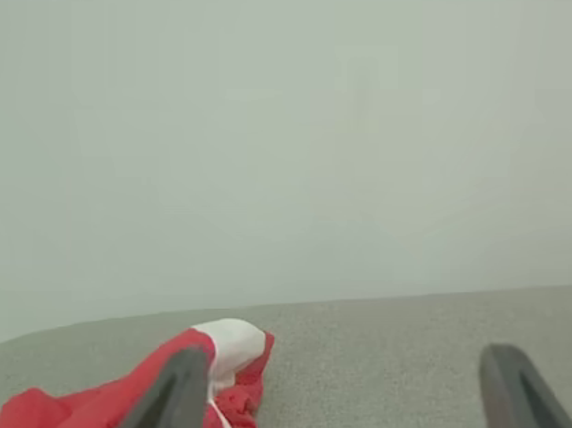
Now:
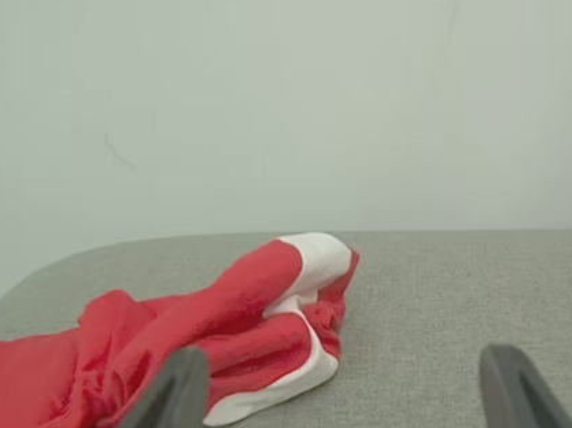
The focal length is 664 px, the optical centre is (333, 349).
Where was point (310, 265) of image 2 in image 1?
[224, 351]
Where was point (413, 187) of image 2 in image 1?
[336, 257]
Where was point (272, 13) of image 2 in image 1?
[188, 102]
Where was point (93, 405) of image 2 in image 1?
out of view
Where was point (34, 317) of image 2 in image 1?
out of view
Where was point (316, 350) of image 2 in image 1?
out of view
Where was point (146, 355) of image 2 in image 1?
out of view
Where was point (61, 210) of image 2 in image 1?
out of view
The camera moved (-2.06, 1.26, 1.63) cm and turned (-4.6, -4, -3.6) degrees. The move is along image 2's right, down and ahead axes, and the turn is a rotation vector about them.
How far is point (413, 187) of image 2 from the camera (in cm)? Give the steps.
Match in image 1: (336, 257)
Lens distortion: small
With the camera's turn undone = (336, 257) rotated by (4.6, 4, 3.6) degrees = (390, 203)
Shift in x = 390 - 413 = -23 px
Pixels from centre = 390 - 333 = 57 px
Depth = (focal length * move right - pixels from centre * move ahead) / shift = (664 * (-2.06) - 57 * 1.63) / (-23) = (-1367.84 - 92.91) / (-23) = -1460.75 / (-23) = 63.5 cm
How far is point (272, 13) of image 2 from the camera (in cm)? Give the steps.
Match in image 1: (188, 102)
Lens distortion: small
With the camera's turn undone = (188, 102) rotated by (4.6, 4, 3.6) degrees = (250, 35)
Shift in x = 250 - 272 = -22 px
Pixels from centre = 250 - 333 = -83 px
Depth = (focal length * move right - pixels from centre * move ahead) / shift = (664 * (-2.06) - (-83) * 1.63) / (-22) = (-1367.84 - (-135.29)) / (-22) = -1232.55 / (-22) = 56.0 cm
